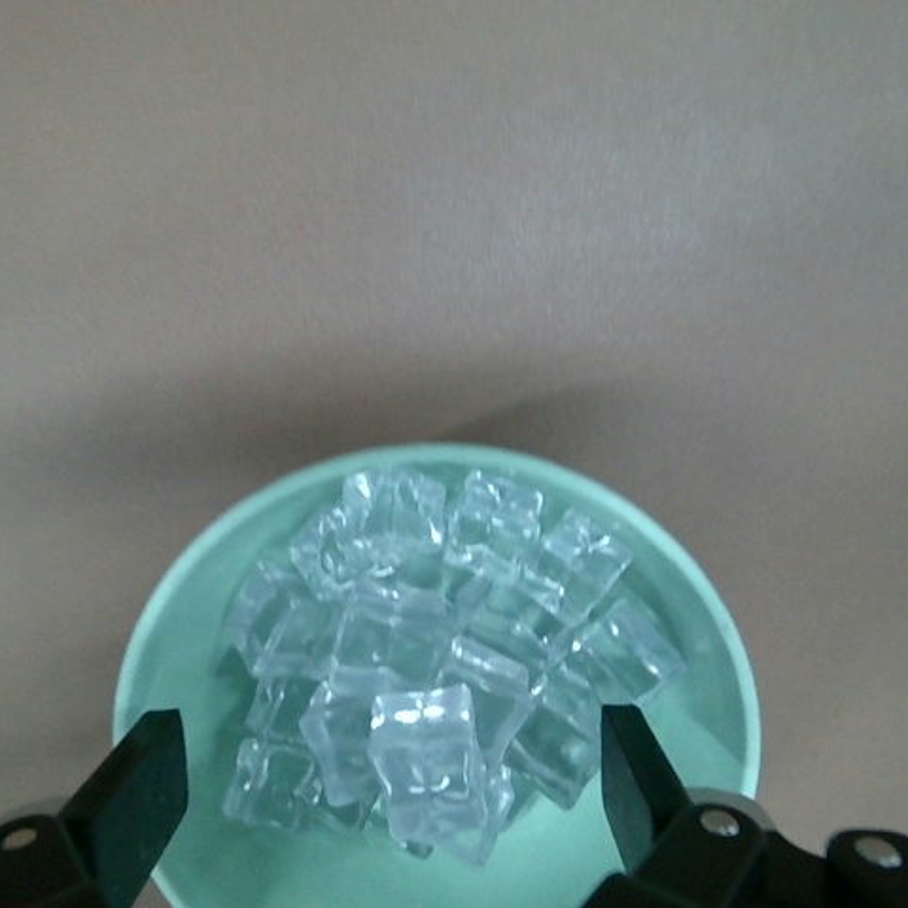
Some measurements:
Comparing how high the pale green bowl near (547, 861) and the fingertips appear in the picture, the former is lower.
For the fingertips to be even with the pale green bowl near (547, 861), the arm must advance 1.4 centimetres.
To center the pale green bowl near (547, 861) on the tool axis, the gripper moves 3.8 centimetres to the right and 4.4 centimetres down.
